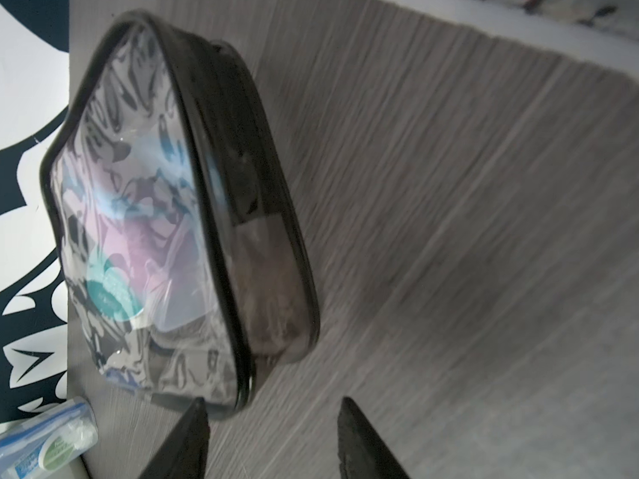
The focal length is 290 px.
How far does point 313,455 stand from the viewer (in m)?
0.145

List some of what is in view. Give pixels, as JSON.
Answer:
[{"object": "clear black-trimmed pouch", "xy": [156, 219]}]

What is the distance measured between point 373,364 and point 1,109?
36.7cm

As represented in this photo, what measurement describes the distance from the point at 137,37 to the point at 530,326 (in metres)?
0.154

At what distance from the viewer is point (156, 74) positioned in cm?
9.4

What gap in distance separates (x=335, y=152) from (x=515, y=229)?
0.199 ft

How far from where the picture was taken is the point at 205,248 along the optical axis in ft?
0.300

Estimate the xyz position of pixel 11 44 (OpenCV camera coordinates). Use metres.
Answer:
(-0.262, -0.157, 0.210)

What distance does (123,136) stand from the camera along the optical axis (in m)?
0.111

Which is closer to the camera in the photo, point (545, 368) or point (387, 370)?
point (545, 368)

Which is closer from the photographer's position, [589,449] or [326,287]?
[589,449]

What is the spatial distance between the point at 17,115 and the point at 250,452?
346mm

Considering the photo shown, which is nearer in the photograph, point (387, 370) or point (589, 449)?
point (589, 449)

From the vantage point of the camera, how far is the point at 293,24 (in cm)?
11.3

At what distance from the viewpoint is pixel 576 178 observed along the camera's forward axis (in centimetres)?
8.1

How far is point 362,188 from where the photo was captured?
11.0cm

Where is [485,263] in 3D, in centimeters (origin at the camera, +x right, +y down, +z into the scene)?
(4.8, 0.7, 9.4)

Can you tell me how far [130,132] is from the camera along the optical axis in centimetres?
10.8
